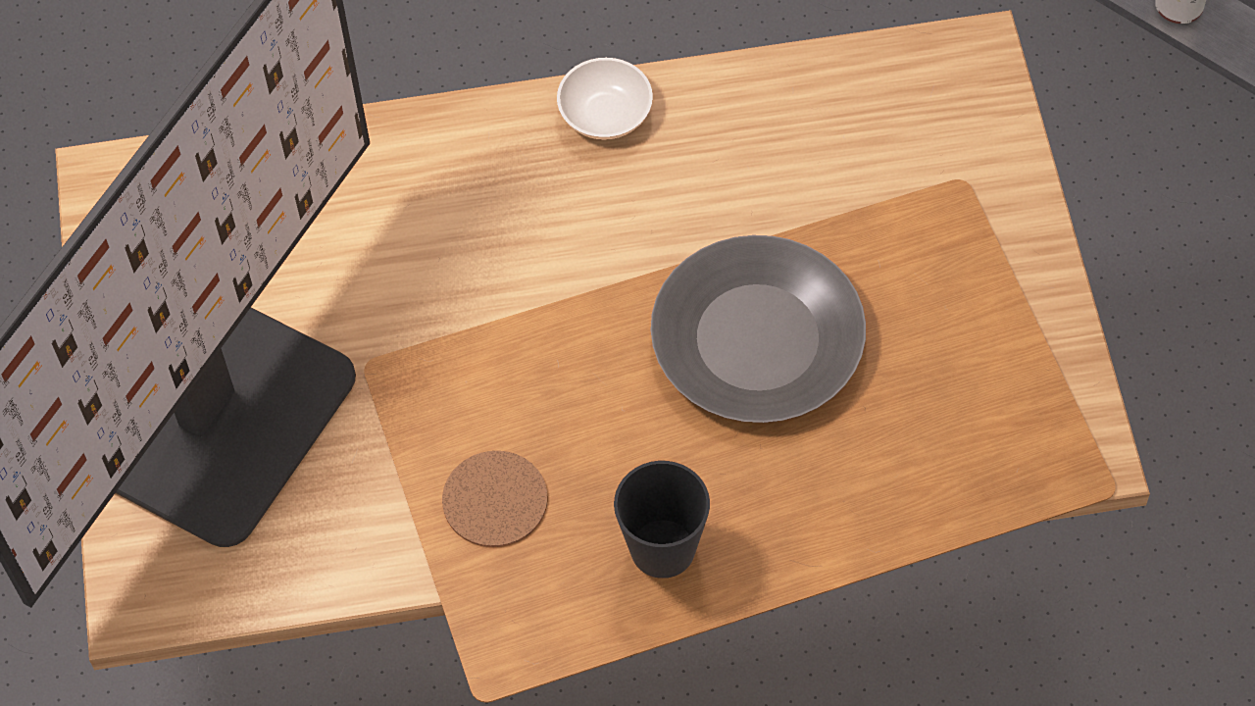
the bowl seen at (604, 98) distance from viewpoint: 2.58 metres
the plate seen at (758, 328) depth (from camera): 2.45 metres
range to the monitor seen at (177, 304): 2.21 metres
point (610, 115) depth from viewpoint: 2.57 metres
